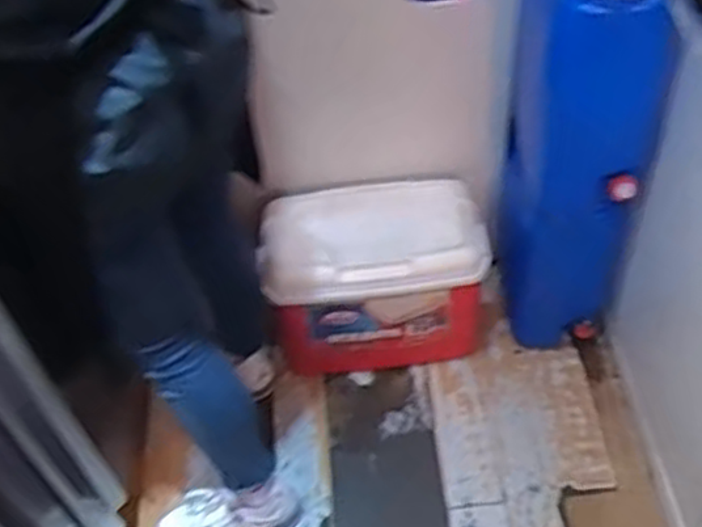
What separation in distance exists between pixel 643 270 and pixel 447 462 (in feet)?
1.62

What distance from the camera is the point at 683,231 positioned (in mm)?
1382

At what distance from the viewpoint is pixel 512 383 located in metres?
1.63

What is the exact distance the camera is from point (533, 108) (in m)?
1.33

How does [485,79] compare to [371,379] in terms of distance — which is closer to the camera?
[485,79]

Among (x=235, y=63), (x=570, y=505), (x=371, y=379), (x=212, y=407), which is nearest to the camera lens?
(x=235, y=63)

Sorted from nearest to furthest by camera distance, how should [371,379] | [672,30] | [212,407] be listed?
[672,30] → [212,407] → [371,379]

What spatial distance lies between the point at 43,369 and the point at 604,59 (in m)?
0.93

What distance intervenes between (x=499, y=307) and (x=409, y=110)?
1.557 feet

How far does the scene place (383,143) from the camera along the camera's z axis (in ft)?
4.89

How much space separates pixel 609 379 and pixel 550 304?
183 millimetres

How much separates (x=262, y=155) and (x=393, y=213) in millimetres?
248

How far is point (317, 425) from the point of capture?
159.7 cm

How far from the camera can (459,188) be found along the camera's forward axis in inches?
60.36

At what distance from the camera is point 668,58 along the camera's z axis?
1.16 m

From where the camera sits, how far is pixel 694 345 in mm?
1458

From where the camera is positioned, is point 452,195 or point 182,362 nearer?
point 182,362

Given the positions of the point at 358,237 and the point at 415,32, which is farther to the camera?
the point at 358,237

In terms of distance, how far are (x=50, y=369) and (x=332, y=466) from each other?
54.0 centimetres

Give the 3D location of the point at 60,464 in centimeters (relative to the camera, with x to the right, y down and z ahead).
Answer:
(-39.6, 27.5, 115.9)

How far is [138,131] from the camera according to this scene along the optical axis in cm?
91.2

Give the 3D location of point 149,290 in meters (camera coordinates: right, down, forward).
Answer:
(-0.303, 0.041, 1.281)

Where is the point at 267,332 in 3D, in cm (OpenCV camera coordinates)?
(-16.2, 13.5, 165.5)
